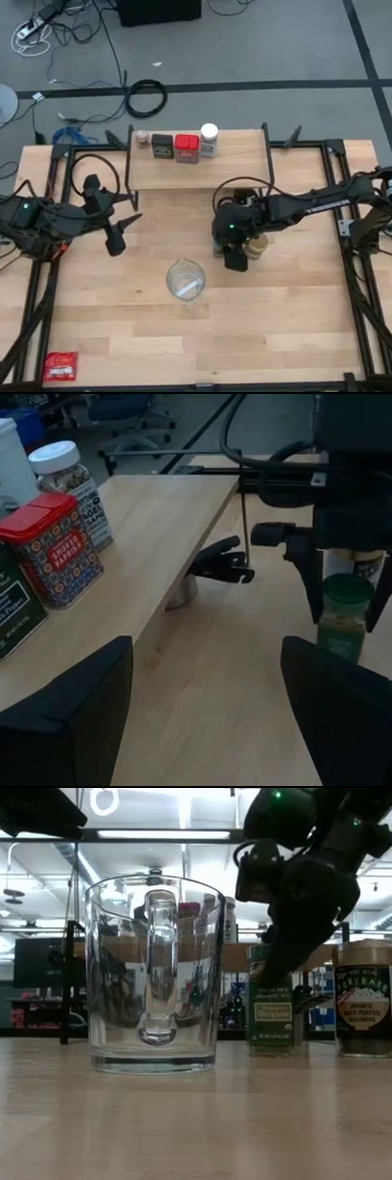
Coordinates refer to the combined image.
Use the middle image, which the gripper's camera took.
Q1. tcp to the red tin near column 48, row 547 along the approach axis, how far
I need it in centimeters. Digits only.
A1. 18.7

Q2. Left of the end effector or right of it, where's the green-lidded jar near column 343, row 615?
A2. right

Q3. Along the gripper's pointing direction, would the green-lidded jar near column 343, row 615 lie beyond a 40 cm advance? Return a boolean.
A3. False

